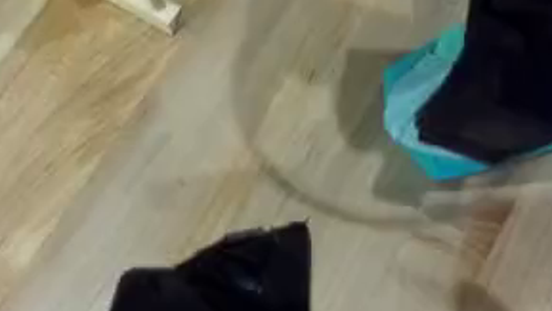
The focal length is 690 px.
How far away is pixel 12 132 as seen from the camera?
433 mm

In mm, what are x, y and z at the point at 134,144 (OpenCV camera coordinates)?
(-85, -7, 428)

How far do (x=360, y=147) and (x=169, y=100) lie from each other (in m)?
0.121

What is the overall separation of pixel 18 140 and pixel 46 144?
1.8cm

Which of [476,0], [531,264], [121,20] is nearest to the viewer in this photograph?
[476,0]

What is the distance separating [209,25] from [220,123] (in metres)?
0.066

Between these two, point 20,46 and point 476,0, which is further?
point 20,46

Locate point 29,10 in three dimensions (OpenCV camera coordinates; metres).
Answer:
(-0.156, -0.092, 0.458)

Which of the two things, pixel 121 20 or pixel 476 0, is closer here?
pixel 476 0

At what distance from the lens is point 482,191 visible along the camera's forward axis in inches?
16.15

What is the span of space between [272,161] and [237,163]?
0.021 metres

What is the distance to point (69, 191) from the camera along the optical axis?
1.380 ft

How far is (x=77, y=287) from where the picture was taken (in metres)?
0.403

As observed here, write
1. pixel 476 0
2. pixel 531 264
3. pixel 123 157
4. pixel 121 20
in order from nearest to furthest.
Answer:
pixel 476 0 → pixel 531 264 → pixel 123 157 → pixel 121 20

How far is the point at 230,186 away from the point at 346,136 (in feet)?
0.252

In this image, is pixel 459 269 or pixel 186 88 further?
pixel 186 88

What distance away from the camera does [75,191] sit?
1.379 feet

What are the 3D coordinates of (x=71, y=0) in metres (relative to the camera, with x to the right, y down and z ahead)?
(-0.130, -0.099, 0.459)

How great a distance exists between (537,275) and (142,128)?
0.251 meters

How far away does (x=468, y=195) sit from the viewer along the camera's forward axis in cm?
41.0

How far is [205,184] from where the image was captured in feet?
1.373

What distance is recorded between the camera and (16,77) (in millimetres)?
444

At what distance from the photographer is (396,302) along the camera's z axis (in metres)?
0.392
